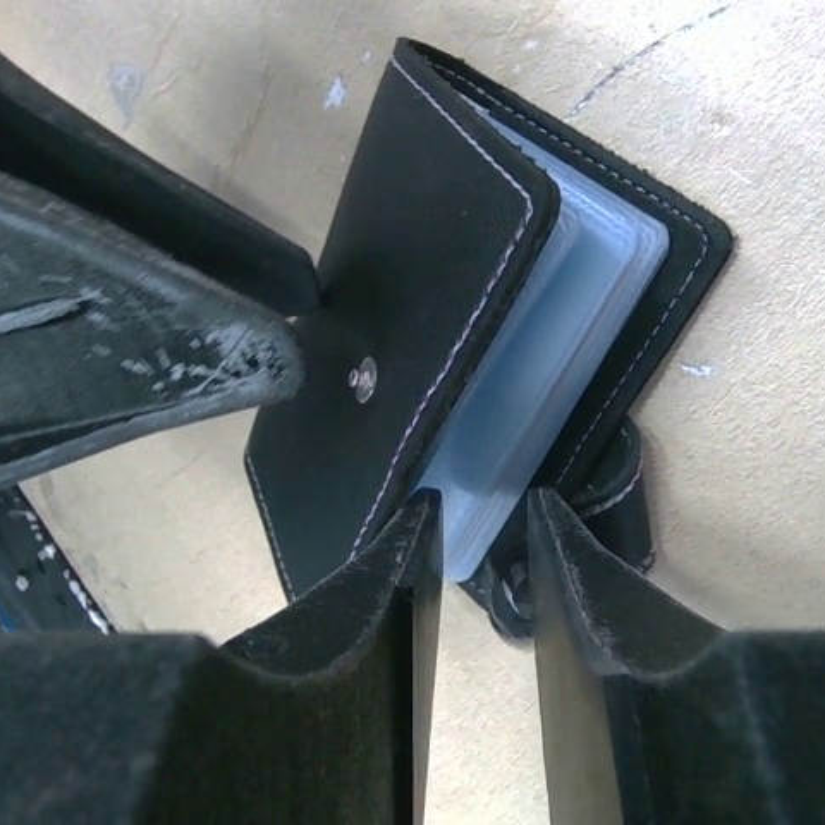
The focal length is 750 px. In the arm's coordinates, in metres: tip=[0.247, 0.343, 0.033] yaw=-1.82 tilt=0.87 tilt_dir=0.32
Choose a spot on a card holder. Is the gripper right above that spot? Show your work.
Card holder: pixel (428, 258)
Where the gripper would land: (494, 496)
Gap right in the picture: about -0.004 m
Gap up in the picture: about 0.047 m
Picture right, in the arm's axes = (cos(yaw), sin(yaw)) = (cos(-1.82), sin(-1.82)) = (-0.247, -0.969)
Picture up, in the arm's axes = (-sin(yaw), cos(yaw)) = (0.969, -0.247)
Move = gap right * picture right + gap up * picture up = -0.004 * (-0.247, -0.969) + 0.047 * (0.969, -0.247) = (0.047, -0.008) m
New position = tip + move = (0.247, 0.343) + (0.047, -0.008) = (0.294, 0.335) m
Distance to move = sqrt(0.047^2 + (-0.008)^2) = 0.048 m
Lined up (within 0.02 m)? 0.048 >= 0.02, so no
